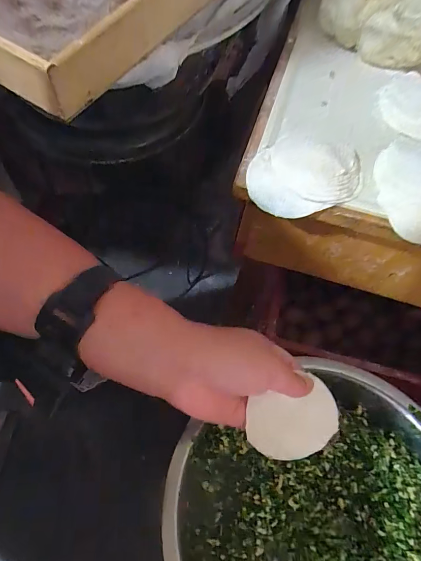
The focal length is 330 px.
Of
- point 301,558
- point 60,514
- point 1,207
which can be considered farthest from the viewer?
point 60,514

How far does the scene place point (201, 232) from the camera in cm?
99.0

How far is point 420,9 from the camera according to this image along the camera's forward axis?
35.0 cm

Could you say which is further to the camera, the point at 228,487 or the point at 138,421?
the point at 138,421

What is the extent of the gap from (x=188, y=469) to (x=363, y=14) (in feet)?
1.717

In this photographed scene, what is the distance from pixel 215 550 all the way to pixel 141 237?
80.8 centimetres

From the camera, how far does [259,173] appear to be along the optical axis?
0.328 meters

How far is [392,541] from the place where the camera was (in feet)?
1.109

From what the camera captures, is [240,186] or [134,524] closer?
[240,186]

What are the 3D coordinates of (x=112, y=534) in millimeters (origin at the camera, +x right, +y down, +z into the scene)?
(-208, 539, 618)

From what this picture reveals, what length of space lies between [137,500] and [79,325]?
0.629 meters

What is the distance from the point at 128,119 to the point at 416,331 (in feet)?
2.363

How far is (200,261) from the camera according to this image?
1044mm

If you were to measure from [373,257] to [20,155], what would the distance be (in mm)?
773

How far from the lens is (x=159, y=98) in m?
0.448

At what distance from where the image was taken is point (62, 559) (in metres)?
0.582

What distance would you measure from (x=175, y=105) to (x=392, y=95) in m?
0.256

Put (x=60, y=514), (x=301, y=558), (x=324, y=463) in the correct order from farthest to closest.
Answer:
(x=60, y=514) > (x=324, y=463) > (x=301, y=558)

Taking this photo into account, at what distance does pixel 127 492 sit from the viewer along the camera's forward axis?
66.0 centimetres

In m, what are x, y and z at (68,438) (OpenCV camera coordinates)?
(-0.318, 0.355, 0.668)

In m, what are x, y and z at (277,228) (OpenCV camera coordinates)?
(0.073, -0.056, 0.404)

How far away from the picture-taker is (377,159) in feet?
1.126

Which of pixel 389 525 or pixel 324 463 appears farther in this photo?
pixel 324 463
